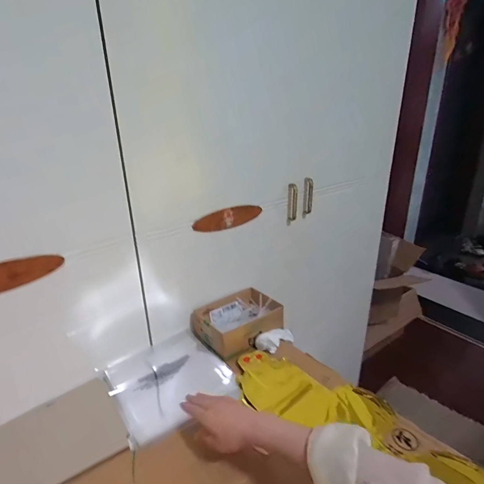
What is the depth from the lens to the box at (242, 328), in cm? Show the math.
Opposite edges: (201, 342), (274, 300)
True size across the view: about 20.2 cm
Size in the image = sqrt((274 - 201)^2 + (342 - 300)^2) = 84 px
Focal length: about 320 px
Distance = focal length * true size / size in the image = 320 * 20.2 / 84 = 77.0 cm
